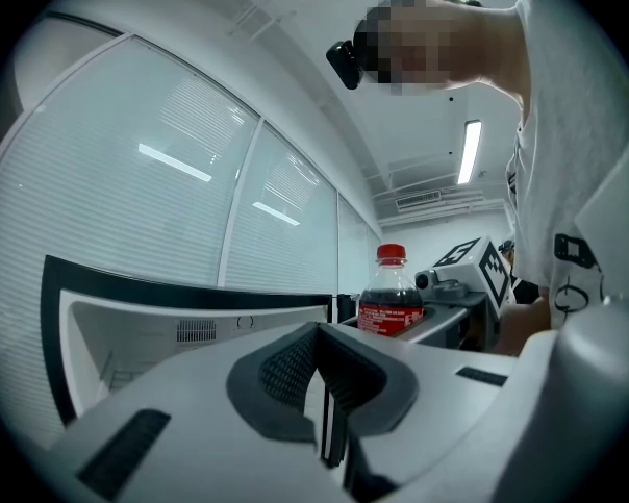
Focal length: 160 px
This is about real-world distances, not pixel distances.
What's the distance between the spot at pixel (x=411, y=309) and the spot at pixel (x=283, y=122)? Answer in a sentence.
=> The distance of the spot at pixel (x=411, y=309) from the spot at pixel (x=283, y=122) is about 58.7 inches.
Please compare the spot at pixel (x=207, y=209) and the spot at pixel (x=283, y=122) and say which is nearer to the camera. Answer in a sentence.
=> Of the spot at pixel (x=207, y=209) and the spot at pixel (x=283, y=122), the one in front from the camera's view is the spot at pixel (x=207, y=209).
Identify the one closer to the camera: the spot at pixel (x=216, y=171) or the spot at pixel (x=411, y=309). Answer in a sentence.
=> Of the spot at pixel (x=216, y=171) and the spot at pixel (x=411, y=309), nearest the camera position is the spot at pixel (x=411, y=309).
